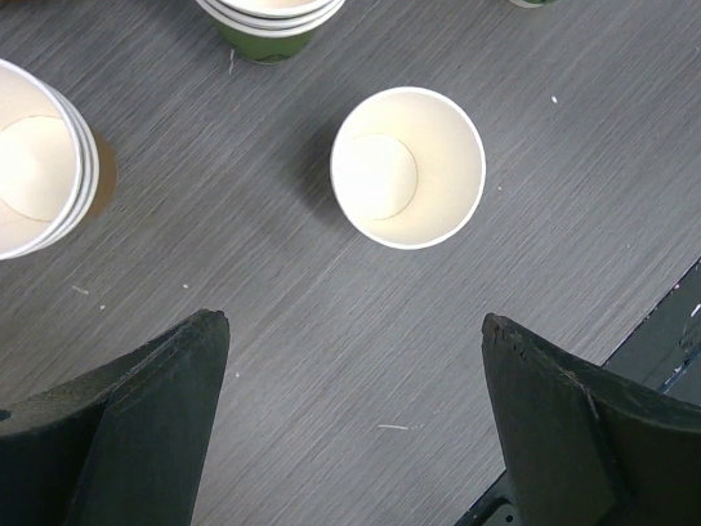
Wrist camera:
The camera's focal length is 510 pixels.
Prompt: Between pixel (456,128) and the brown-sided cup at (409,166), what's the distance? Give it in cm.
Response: 7.8 cm

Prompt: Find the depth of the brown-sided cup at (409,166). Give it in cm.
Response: 36.3 cm

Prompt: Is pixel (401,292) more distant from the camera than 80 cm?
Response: Nope

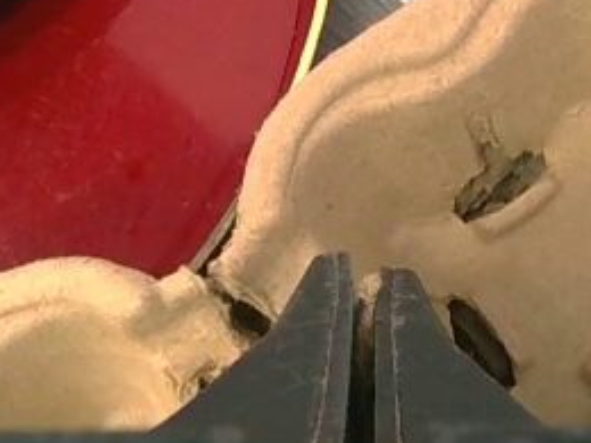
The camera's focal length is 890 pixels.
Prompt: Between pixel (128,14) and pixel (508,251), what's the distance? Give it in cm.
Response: 12.6 cm

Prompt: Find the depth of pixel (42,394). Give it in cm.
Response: 14.1 cm

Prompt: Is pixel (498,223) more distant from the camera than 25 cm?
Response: Nope

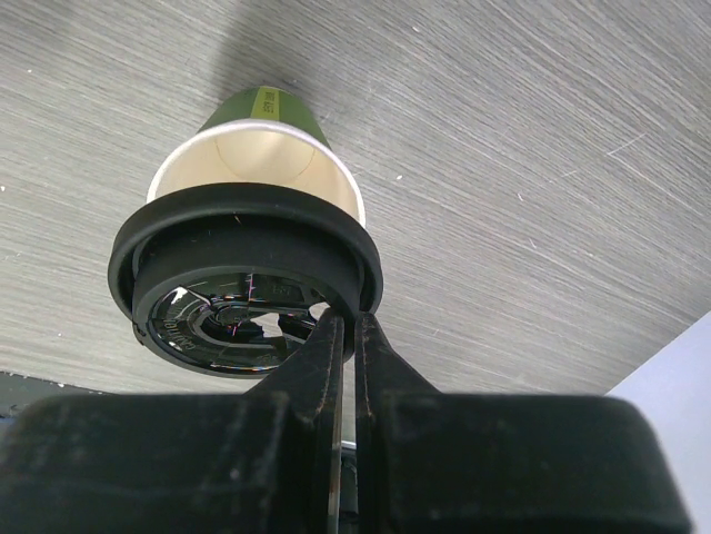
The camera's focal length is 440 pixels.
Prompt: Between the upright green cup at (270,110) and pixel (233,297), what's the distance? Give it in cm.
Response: 9.9 cm

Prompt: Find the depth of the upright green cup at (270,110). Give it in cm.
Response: 19.6 cm

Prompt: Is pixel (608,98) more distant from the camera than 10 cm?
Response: Yep

